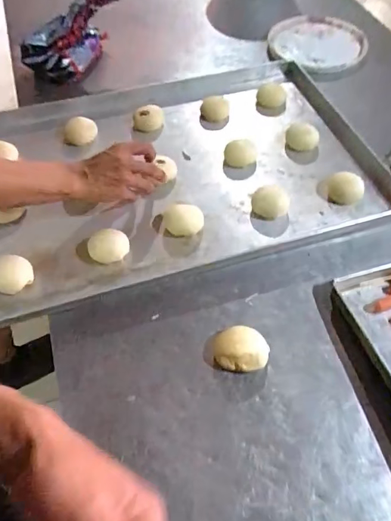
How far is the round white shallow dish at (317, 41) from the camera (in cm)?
97.5
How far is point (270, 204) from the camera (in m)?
0.65
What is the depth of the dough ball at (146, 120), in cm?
79.3
